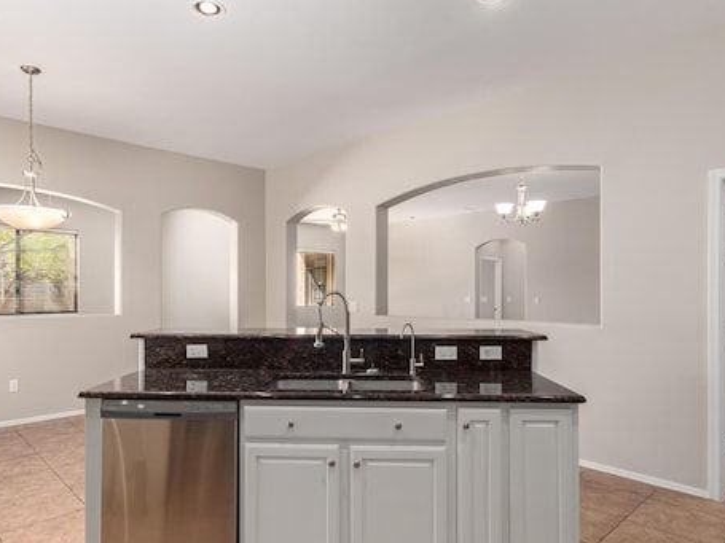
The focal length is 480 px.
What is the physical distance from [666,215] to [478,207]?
5367mm

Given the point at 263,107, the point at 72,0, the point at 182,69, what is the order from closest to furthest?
the point at 72,0 < the point at 182,69 < the point at 263,107

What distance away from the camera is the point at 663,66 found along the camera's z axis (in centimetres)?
338

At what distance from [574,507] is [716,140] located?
2526 mm

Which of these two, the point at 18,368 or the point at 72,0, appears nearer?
the point at 72,0

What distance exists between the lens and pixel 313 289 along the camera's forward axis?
9.50 metres

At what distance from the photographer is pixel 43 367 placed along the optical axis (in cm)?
466

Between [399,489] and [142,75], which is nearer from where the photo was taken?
[399,489]

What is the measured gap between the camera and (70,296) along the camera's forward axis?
22.9ft

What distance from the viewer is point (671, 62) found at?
132 inches

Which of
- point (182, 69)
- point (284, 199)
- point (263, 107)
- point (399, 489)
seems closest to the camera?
point (399, 489)

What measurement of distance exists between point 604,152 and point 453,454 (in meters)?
2.71

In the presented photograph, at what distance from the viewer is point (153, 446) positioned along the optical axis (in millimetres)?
2028

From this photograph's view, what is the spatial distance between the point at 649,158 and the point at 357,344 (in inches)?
96.9

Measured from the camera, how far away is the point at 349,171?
5478 millimetres

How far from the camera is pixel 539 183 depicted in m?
6.87

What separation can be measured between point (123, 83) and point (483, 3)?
2742mm

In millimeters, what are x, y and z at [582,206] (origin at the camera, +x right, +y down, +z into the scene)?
(3496, -1033, 7892)

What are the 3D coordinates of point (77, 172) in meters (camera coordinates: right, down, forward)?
(-2.96, -1.02, 4.86)

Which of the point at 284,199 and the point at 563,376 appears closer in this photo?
the point at 563,376

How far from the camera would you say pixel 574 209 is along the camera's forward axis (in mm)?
7961

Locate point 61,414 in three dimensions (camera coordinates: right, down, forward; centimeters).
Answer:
(-312, 149, 477)

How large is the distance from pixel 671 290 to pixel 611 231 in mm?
577
